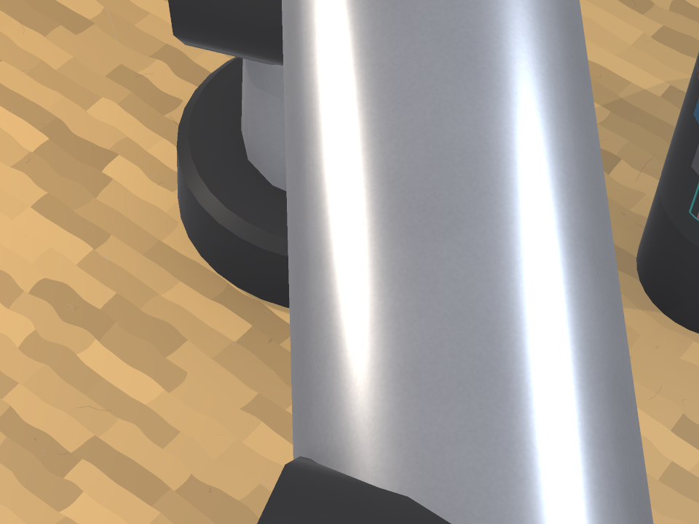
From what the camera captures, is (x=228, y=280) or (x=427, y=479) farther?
(x=228, y=280)

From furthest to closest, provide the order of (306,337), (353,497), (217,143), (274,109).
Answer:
1. (217,143)
2. (274,109)
3. (306,337)
4. (353,497)

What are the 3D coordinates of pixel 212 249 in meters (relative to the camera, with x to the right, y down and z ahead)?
(-0.047, -0.004, 0.575)

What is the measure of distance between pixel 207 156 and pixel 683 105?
0.16m

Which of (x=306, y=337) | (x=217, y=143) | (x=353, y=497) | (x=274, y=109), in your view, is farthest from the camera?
(x=217, y=143)

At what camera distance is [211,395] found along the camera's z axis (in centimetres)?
55.4

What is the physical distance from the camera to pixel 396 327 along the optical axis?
287 millimetres

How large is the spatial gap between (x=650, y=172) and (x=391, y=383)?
367 mm

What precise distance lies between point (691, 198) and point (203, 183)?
0.16 m

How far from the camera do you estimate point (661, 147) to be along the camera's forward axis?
63.8cm

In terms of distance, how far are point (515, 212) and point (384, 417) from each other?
4.5 centimetres

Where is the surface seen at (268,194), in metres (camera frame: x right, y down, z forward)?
(-0.027, -0.022, 0.564)

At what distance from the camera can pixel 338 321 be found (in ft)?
0.97

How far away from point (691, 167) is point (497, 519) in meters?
0.29

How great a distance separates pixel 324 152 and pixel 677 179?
0.26m

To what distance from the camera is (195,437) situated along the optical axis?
0.54 m

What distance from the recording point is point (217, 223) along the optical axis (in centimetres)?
56.1

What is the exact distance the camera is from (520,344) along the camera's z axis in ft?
0.93

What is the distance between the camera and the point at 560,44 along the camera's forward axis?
1.070ft

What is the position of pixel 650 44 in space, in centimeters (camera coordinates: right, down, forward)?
(12.0, -8.7, 67.3)

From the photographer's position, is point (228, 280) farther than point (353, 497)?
Yes

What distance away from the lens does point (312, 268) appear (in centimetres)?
30.7

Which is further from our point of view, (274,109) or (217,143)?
(217,143)
